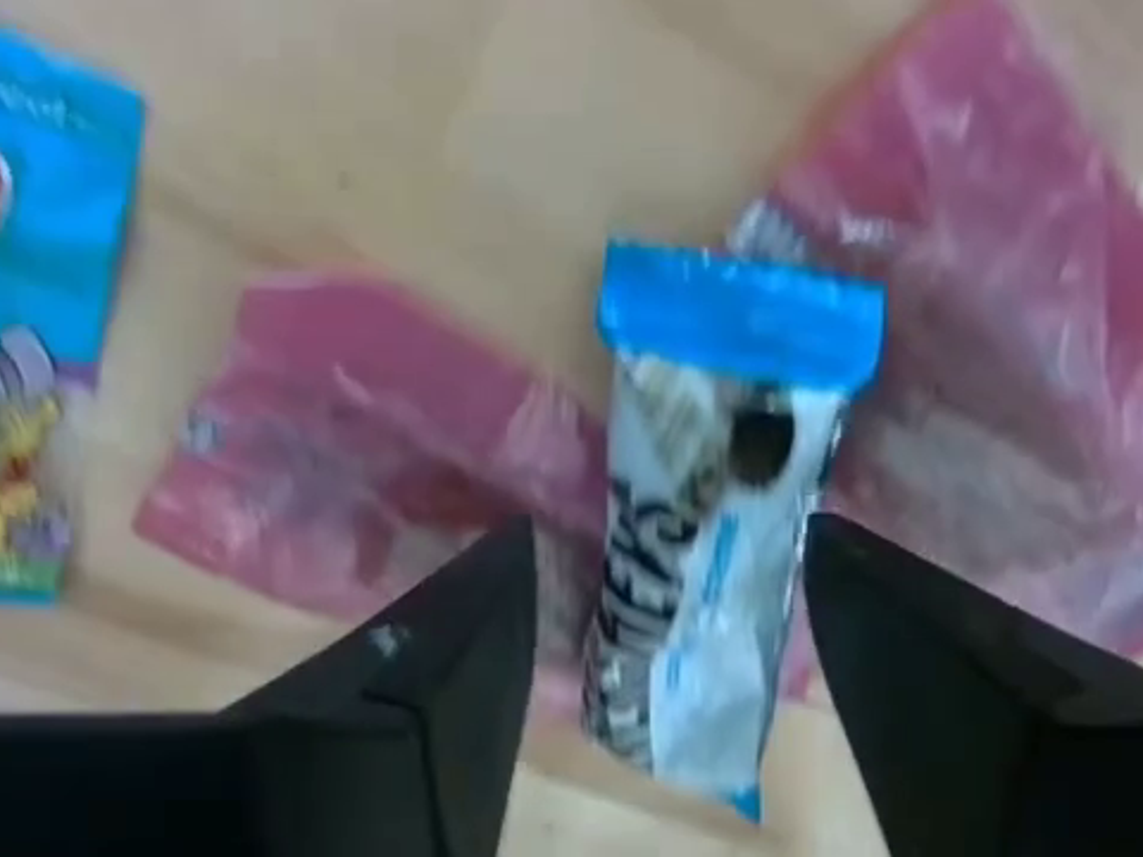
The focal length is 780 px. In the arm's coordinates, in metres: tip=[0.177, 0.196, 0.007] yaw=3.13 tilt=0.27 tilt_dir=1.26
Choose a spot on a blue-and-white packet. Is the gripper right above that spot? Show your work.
Blue-and-white packet: pixel (729, 453)
Going straight down, the gripper lands at: (694, 555)
Offset right in the image ≈ 0.003 m
Offset up in the image ≈ 0.023 m
Image right, in the arm's axes = (cos(yaw), sin(yaw)) = (cos(3.13), sin(3.13)) = (-1.000, 0.012)
Image up, in the arm's axes = (-sin(yaw), cos(yaw)) = (-0.012, -1.000)
Move = offset right * image right + offset up * image up = 0.003 * (-1.000, 0.012) + 0.023 * (-0.012, -1.000) = (-0.003, -0.023) m
Target = tip + move = (0.177, 0.196) + (-0.003, -0.023) = (0.174, 0.173) m
Length of the move = sqrt((-0.003)^2 + (-0.023)^2) = 0.023 m
Lined up (within 0.02 m)? 0.023 >= 0.02, so no
